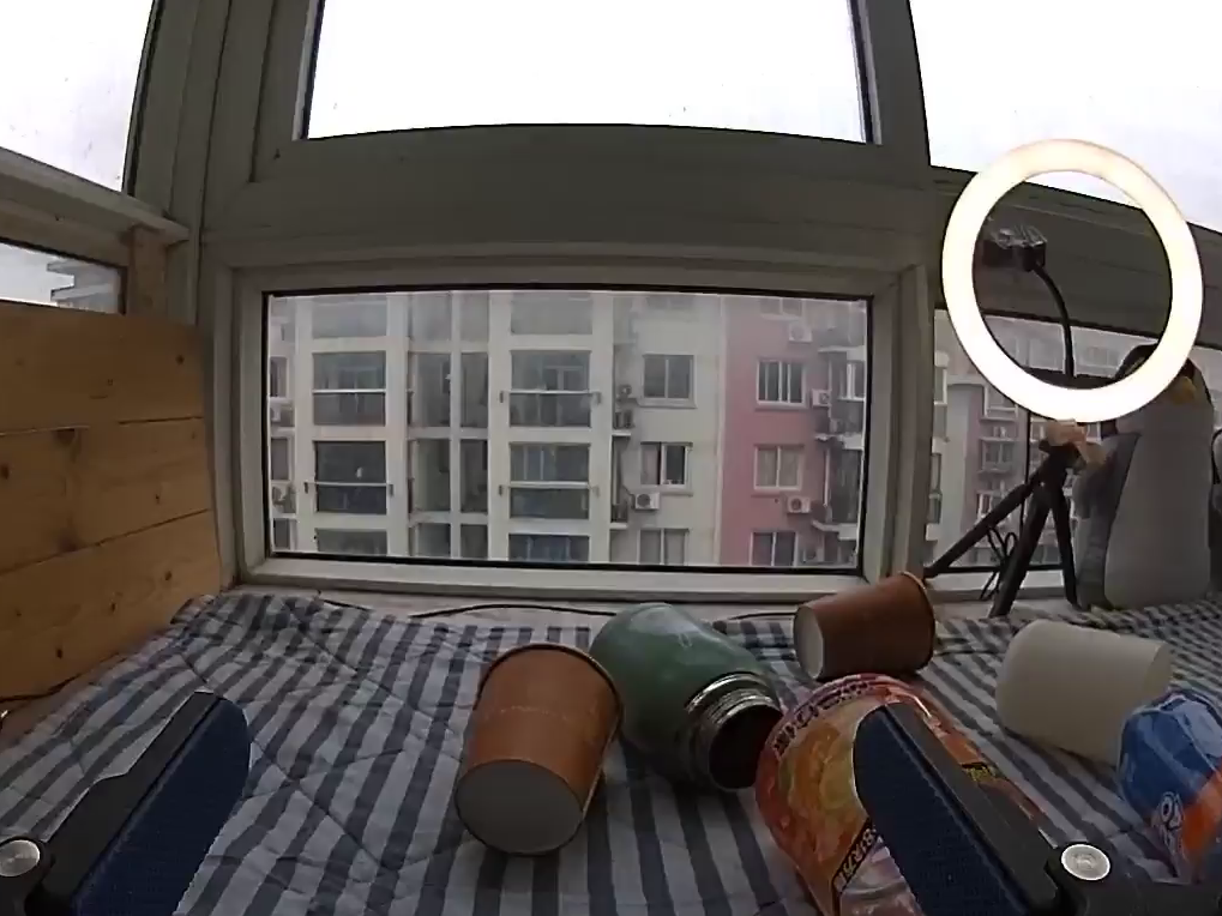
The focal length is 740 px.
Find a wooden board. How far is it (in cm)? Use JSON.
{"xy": [10, 481], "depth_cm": 40.0}
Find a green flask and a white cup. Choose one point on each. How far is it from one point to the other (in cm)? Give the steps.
Green flask: pixel (688, 703), depth ≈ 33.5 cm
White cup: pixel (1082, 684), depth ≈ 32.0 cm
Difference in the image plane ≈ 22.7 cm
Depth difference = 33.5 - 32.0 = 1.5 cm
Total distance = sqrt(difference in the image plane^2 + depth difference^2) = sqrt(22.7^2 + 1.5^2) = 22.7 cm
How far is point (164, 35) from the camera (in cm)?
60.4
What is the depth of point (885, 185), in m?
0.637
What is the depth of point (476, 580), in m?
0.724
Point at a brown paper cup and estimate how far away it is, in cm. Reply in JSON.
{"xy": [537, 751], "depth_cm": 28.3}
